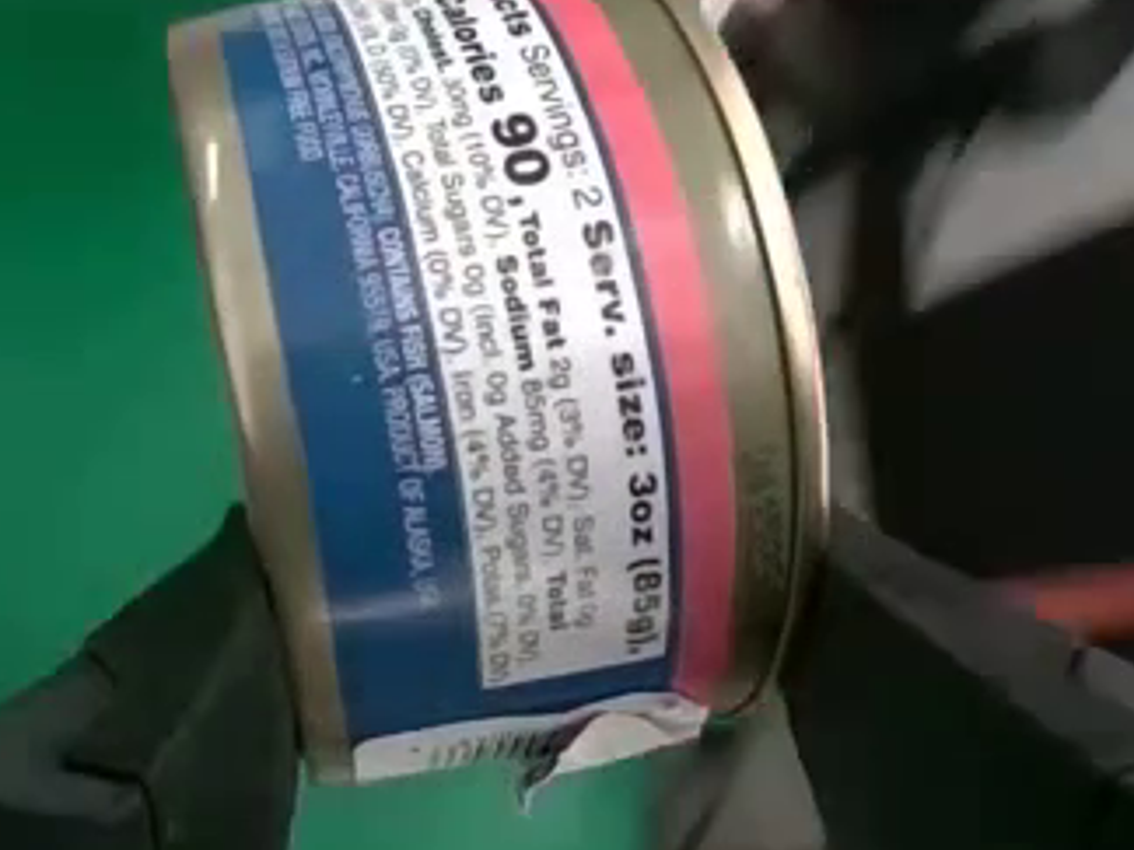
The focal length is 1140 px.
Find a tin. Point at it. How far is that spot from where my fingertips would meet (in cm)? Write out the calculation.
Where the fingertips would meet: pixel (535, 563), depth ~ 11.0 cm
Tin: pixel (509, 355), depth ~ 8.2 cm
Forward = object depth - fingertip depth = 8.2 - 11.0 = -2.8 cm
Right of the fingertips ~ -0.4 cm
Down from the fingertips ~ -2.0 cm
Total distance = sqrt(forward**2 + right**2 + down**2) = sqrt((-2.8)**2 + (-0.4)**2 + (-2.0)**2) = 3.5 cm
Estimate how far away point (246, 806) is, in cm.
7.5
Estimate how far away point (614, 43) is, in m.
0.091
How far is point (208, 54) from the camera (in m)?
0.090
